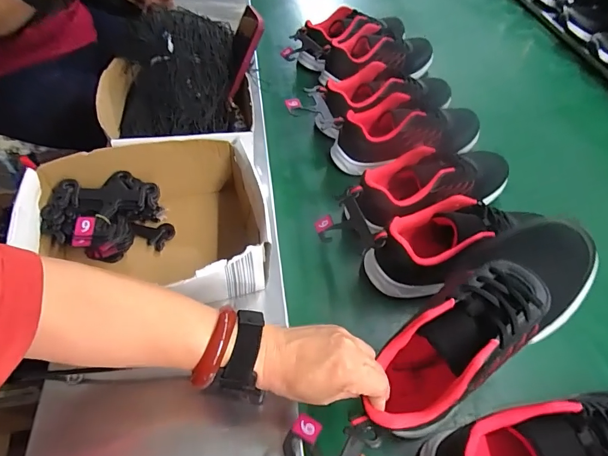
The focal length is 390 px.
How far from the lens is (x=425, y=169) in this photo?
0.575 metres

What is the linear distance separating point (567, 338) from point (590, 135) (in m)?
0.554

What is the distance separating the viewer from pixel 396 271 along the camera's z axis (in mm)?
476

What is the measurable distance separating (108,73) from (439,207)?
1.697 ft

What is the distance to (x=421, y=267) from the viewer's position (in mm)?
462

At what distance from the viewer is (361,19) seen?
80.9cm

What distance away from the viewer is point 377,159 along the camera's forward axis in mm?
621

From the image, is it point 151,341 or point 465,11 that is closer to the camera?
point 151,341

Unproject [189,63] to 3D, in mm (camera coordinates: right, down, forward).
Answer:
(-168, -242, 583)

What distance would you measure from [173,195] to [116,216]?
0.298ft

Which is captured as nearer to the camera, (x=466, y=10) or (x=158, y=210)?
(x=158, y=210)

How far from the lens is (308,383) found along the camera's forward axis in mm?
315

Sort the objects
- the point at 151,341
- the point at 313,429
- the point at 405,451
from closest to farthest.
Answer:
the point at 151,341, the point at 313,429, the point at 405,451

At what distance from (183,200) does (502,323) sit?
0.411 m

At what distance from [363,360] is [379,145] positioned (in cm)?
37.9

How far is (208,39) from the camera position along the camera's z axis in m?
0.585

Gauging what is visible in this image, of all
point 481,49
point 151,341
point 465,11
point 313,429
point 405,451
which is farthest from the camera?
point 465,11

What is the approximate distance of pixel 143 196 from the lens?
45.8cm

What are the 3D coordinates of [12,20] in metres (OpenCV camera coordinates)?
(-0.478, -0.340, 0.657)

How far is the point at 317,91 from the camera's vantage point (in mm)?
649

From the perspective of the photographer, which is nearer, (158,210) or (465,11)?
(158,210)

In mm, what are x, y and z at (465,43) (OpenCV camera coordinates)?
(424, -482, 1024)

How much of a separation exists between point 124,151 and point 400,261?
36.0 centimetres
